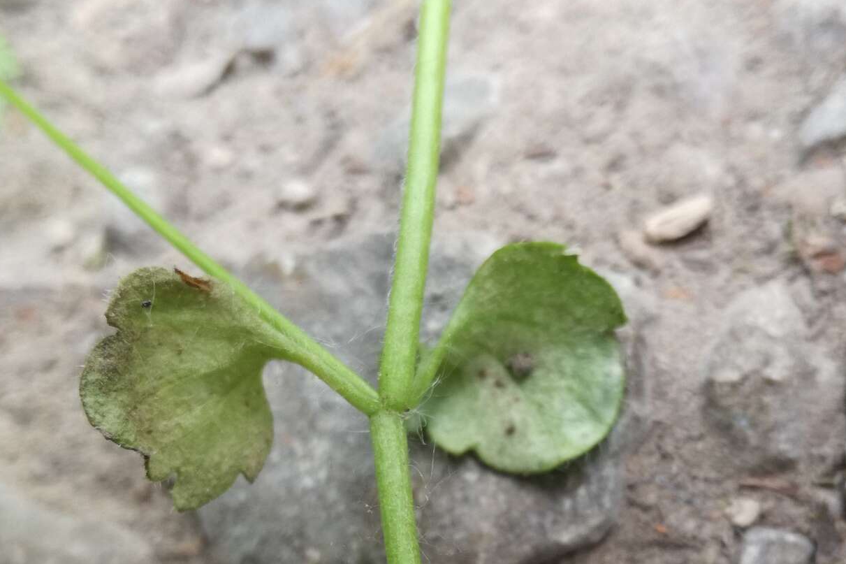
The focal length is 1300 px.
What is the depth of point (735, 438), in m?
0.145
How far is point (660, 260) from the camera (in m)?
0.155
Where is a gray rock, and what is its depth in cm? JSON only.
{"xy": [335, 481], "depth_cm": 14.6}
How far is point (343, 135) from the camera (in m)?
0.175
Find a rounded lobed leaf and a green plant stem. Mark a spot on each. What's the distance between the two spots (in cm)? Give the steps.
Rounded lobed leaf: at (182, 383), depth ≈ 13.1 cm
Green plant stem: at (152, 217), depth ≈ 15.2 cm
Difference in the image plane ≈ 2.2 cm
Depth difference = 15.2 − 13.1 = 2.1 cm
Straight-line distance = √(difference in the image plane² + depth difference²) = √(2.2² + 2.1²) = 3.0 cm
